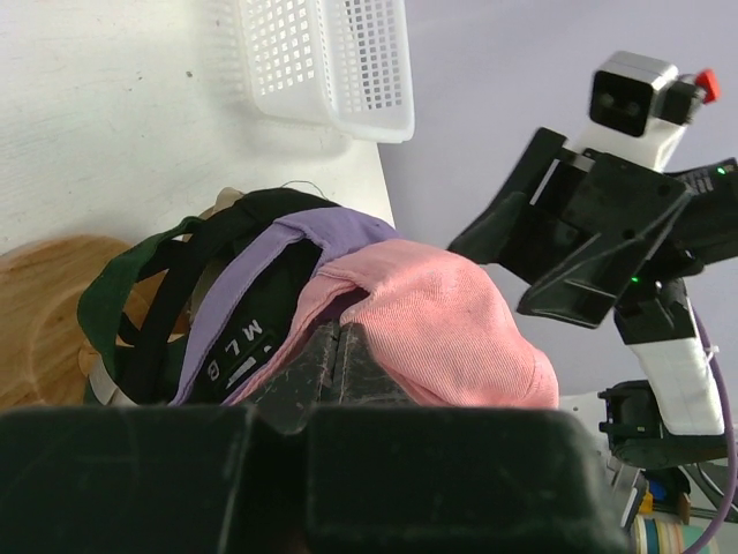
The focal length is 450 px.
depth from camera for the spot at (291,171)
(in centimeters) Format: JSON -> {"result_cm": 54}
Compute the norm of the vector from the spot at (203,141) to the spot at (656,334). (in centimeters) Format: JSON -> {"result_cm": 44}
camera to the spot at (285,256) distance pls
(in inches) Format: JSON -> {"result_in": 8}
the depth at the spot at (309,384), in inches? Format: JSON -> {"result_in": 4}
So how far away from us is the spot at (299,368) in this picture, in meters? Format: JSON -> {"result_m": 0.10}
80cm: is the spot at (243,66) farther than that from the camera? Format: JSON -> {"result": false}
